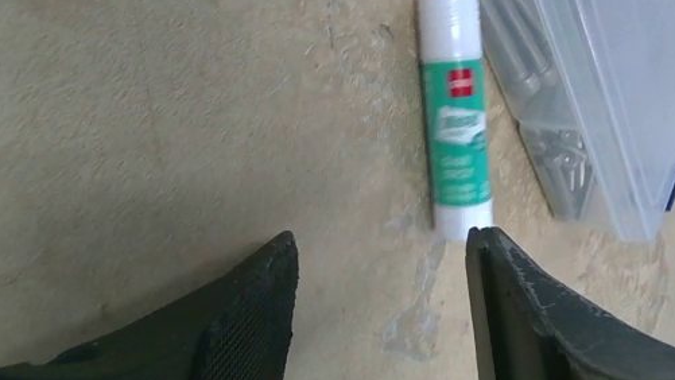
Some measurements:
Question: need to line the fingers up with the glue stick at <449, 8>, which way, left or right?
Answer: Easy: right.

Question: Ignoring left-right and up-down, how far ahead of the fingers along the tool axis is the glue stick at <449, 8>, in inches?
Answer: I'd say 3.0 in.

